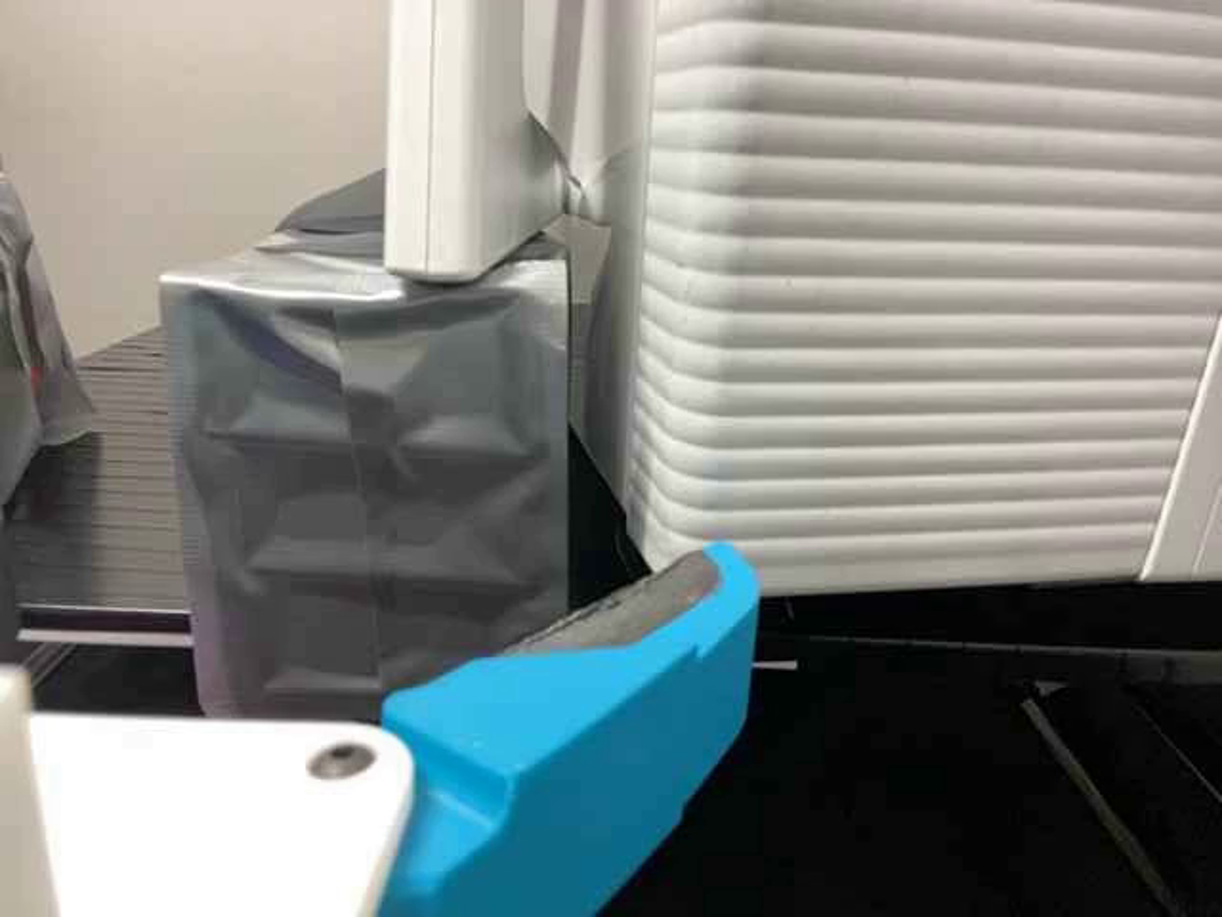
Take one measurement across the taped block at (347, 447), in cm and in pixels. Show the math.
Real size ~ 9.8 cm
Edge pixels: (176, 447), (568, 447)
Size in pixels = 568 - 176 = 392 px
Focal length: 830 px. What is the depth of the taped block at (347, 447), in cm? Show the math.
Distance from the camera = focal length * real size / size in pixels = 830 * 9.8 / 392 = 20.8 cm
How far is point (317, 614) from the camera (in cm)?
22.6
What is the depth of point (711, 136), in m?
0.161
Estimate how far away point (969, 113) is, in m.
0.165
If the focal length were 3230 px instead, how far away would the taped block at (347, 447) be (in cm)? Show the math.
Distance from the camera = focal length * real size / size in pixels = 3230 * 9.8 / 392 = 80.8 cm
